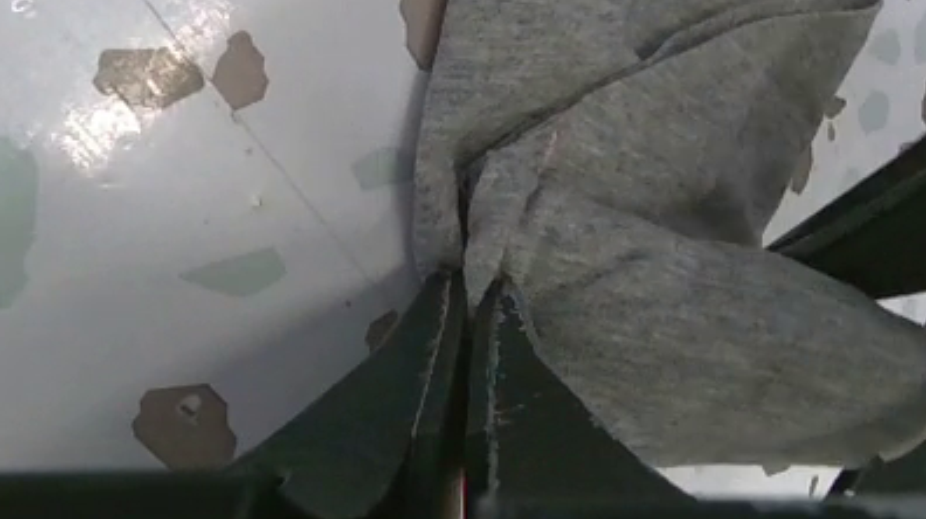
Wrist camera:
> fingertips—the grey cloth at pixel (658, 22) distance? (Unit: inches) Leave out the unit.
2.5
